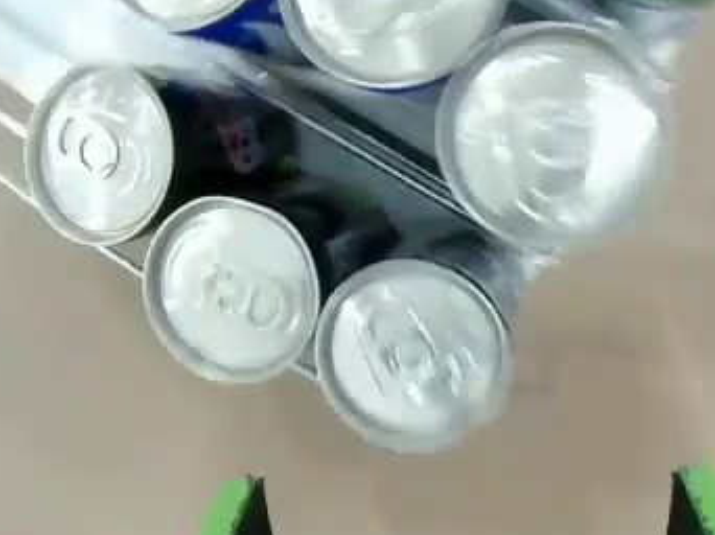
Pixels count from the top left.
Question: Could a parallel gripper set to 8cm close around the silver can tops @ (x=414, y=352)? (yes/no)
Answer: yes

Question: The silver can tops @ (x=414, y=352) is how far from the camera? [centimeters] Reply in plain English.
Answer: Around 19.9cm.

